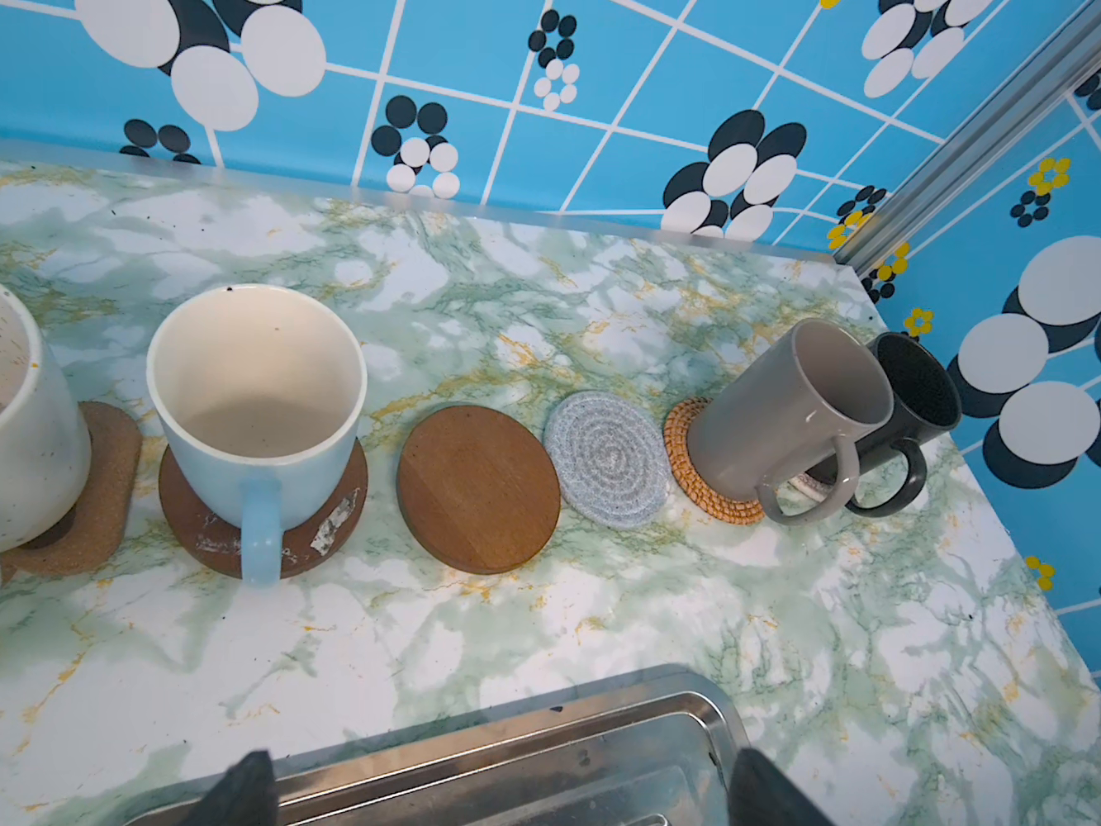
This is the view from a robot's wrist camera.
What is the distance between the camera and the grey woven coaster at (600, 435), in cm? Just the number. 41.7
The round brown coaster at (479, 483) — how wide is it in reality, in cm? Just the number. 10.8
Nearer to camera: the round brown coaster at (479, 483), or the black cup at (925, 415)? round brown coaster
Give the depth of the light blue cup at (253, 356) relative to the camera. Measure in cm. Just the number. 26.4
